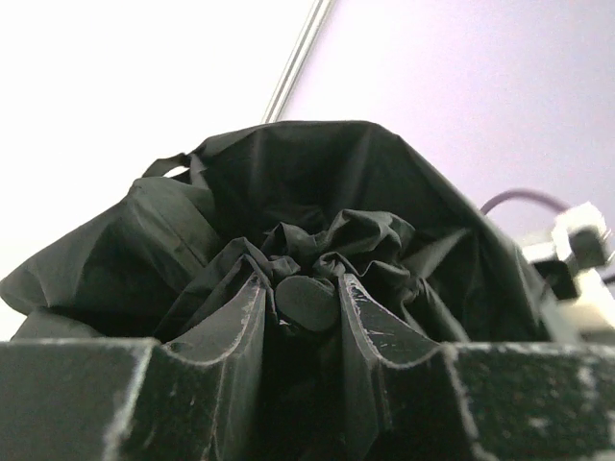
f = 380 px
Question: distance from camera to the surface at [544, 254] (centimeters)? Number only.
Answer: 21.0

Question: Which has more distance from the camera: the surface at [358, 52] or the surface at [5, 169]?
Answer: surface at [358, 52]

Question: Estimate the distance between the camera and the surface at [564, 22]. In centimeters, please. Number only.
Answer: 63.1

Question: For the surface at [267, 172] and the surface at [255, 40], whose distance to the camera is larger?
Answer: surface at [255, 40]

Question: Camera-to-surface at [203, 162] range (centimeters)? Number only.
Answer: 19.3

